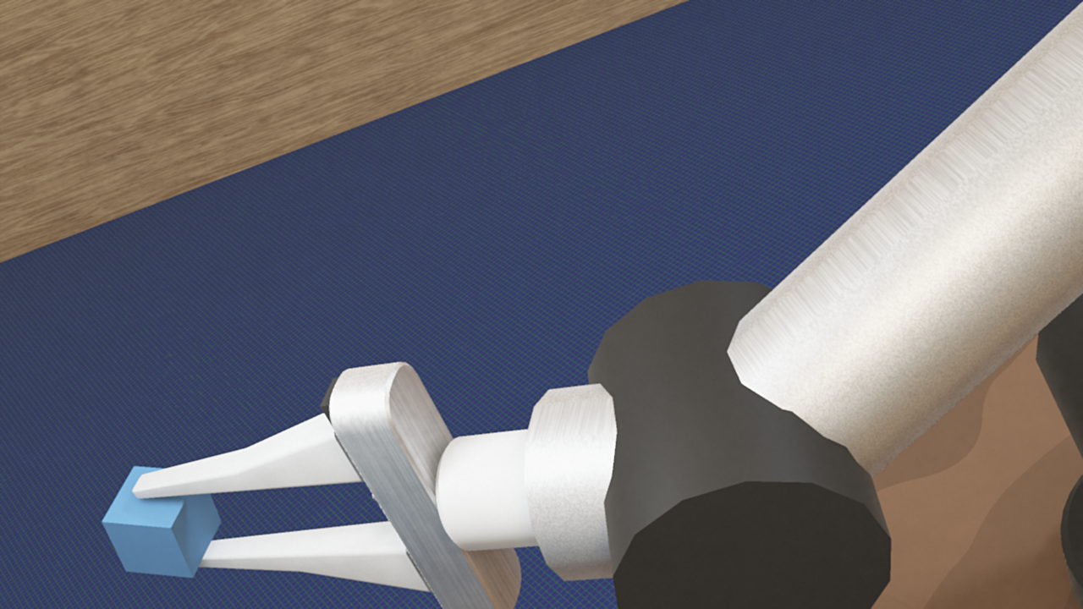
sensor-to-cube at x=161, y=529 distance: 67 cm
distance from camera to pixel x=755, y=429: 53 cm
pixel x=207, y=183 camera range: 292 cm
